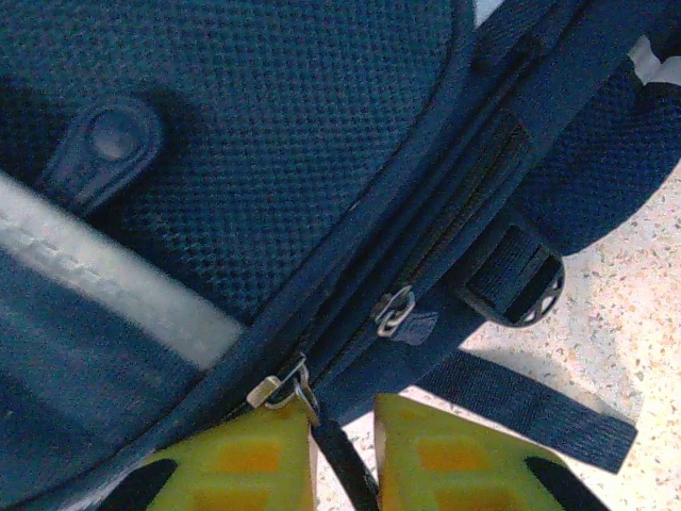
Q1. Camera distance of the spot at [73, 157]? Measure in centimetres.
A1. 7.5

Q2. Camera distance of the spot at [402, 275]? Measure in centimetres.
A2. 11.0

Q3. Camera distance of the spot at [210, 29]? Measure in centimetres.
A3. 8.1

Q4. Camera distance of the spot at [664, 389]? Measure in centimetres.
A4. 20.0

